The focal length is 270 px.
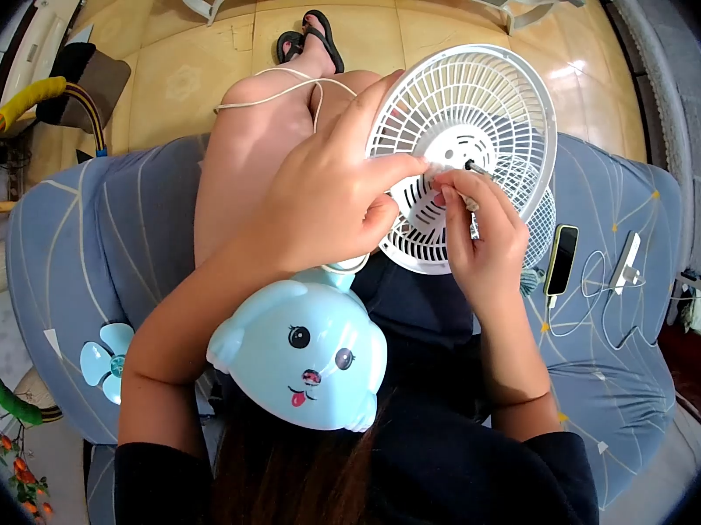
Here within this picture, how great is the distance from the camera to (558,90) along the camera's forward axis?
0.688 m

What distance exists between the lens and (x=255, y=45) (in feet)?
1.953

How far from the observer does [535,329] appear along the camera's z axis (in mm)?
476

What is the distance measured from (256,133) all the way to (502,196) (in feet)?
0.882

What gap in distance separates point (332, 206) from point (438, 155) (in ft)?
0.368

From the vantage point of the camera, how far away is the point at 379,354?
183 millimetres

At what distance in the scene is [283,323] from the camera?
0.156 m

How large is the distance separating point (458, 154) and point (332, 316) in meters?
0.171

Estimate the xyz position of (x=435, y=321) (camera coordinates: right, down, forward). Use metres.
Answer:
(0.106, 0.074, 0.321)

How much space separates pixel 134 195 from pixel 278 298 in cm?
33.7

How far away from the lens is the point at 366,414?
0.168 meters

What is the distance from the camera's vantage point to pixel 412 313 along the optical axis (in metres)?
0.316

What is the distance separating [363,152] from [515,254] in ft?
0.422

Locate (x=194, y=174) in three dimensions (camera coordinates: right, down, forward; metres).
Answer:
(-0.236, -0.133, 0.343)

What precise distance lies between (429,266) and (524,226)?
0.111 metres

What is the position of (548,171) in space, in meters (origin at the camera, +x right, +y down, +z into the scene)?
(0.222, -0.101, 0.229)

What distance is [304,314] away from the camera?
162 mm

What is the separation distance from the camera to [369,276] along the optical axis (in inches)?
11.99
